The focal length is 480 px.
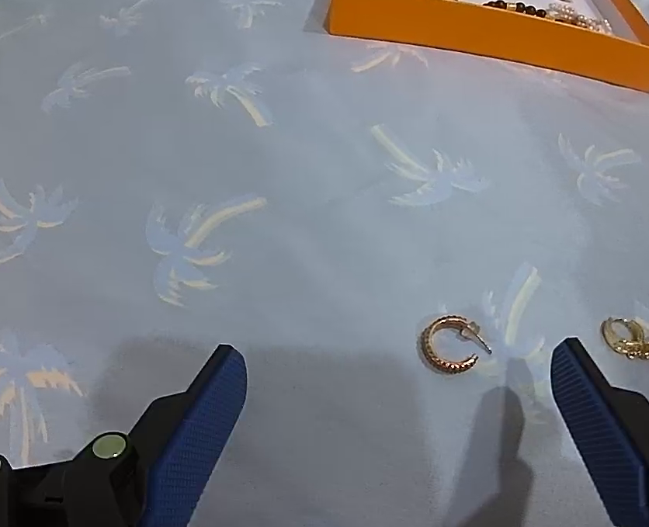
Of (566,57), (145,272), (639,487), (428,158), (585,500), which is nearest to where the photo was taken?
(639,487)

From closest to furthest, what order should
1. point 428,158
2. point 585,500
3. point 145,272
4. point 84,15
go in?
point 585,500, point 145,272, point 428,158, point 84,15

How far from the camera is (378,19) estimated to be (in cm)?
23.3

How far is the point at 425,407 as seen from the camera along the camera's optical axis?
0.414ft

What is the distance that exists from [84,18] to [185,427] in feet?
0.972

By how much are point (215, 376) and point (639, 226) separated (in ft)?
0.560

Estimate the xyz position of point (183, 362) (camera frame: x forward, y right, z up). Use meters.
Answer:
(0.133, -0.041, -0.029)

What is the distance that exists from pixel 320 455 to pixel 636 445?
77 mm

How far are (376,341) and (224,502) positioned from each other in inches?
2.50

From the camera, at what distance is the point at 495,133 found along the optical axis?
0.649 feet

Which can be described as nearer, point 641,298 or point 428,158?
point 641,298

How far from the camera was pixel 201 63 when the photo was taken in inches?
8.89

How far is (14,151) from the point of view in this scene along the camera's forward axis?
0.606 ft

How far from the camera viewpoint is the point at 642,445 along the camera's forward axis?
0.067 metres

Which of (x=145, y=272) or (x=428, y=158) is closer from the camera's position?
(x=145, y=272)

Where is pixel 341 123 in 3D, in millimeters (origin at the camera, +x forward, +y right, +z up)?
(197, 7, 59)

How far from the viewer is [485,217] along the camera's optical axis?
6.59 inches

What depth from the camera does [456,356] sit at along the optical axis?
0.135 m

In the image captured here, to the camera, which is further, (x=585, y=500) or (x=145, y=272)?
(x=145, y=272)

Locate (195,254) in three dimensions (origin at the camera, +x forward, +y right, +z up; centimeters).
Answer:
(15.6, -4.3, 0.3)

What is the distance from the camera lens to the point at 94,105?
20.4 cm

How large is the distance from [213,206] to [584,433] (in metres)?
0.137

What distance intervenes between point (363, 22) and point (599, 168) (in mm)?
147
